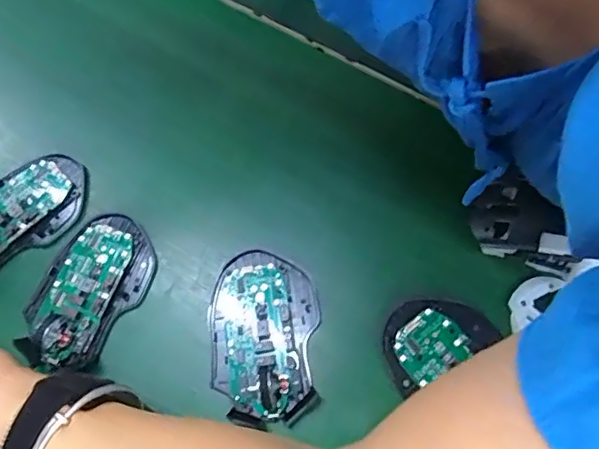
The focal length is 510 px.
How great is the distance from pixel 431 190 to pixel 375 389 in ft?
0.587

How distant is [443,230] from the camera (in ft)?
1.411

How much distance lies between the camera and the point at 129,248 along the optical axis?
37.3 centimetres

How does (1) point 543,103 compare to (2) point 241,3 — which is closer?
(1) point 543,103

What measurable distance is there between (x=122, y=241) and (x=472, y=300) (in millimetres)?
267

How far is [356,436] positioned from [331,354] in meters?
0.073

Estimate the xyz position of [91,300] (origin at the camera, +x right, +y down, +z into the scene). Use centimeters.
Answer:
(-14.6, 5.3, 35.5)

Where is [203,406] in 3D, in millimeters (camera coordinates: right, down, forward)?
(-63, 119, 330)

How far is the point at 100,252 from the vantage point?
0.370m

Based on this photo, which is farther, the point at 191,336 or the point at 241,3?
the point at 241,3

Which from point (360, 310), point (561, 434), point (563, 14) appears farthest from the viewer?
point (360, 310)

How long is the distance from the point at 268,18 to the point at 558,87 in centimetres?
31.0

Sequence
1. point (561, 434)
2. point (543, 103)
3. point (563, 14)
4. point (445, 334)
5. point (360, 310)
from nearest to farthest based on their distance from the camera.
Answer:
1. point (561, 434)
2. point (563, 14)
3. point (543, 103)
4. point (445, 334)
5. point (360, 310)

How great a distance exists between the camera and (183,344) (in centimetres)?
34.9

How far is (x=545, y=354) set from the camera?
5.60 inches

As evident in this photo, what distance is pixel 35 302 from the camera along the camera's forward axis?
36.4 centimetres

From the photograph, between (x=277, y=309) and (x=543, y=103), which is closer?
(x=543, y=103)

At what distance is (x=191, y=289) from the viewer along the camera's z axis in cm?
36.4

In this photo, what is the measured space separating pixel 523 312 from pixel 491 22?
7.32 inches

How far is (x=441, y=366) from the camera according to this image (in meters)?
0.325

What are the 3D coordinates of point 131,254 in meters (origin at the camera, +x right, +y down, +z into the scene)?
(-0.124, 0.022, 0.372)

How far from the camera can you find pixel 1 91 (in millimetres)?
474

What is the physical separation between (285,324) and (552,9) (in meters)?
0.234
